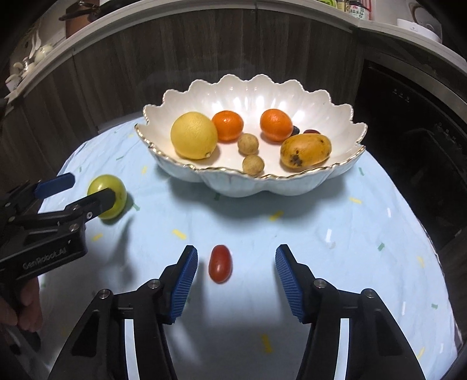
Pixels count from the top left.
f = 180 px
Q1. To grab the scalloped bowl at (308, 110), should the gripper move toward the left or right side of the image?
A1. right

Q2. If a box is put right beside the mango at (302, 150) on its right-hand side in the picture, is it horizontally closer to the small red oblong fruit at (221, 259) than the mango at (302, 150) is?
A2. no

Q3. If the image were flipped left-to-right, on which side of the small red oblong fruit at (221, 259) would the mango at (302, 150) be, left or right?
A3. left

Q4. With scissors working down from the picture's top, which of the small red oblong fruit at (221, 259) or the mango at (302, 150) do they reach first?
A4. the mango

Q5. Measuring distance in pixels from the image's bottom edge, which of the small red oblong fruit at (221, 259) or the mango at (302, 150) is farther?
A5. the mango

